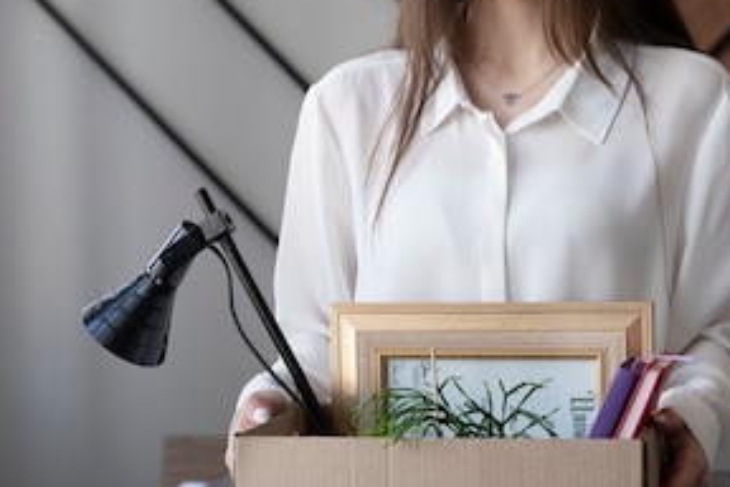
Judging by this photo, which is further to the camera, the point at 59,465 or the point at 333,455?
the point at 59,465

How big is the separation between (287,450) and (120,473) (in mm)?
3079

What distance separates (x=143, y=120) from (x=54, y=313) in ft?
1.55

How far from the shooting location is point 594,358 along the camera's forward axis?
1.53 meters

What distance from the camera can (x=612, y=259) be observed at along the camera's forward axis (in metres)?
1.75

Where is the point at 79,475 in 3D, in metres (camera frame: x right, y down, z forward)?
(-0.64, 0.52, 4.34)

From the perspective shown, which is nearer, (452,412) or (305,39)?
(452,412)

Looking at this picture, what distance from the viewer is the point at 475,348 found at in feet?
5.11

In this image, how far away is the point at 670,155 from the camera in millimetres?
1770

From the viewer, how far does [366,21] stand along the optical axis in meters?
4.34

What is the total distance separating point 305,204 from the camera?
1849mm

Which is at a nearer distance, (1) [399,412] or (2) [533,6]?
(1) [399,412]

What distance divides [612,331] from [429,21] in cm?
44

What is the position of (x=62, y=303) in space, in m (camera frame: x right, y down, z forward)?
(-0.67, 0.13, 4.30)

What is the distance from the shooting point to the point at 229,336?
14.3ft

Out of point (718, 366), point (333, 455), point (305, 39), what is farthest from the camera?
point (305, 39)

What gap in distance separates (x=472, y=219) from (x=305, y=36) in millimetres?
2596

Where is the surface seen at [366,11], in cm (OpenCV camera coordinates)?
(0, -52, 433)

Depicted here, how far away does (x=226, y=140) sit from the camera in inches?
170

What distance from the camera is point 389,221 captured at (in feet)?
5.88

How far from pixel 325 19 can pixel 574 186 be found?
8.61ft

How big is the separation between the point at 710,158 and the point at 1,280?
2.76 metres

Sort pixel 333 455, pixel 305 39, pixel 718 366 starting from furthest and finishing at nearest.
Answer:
pixel 305 39 → pixel 718 366 → pixel 333 455
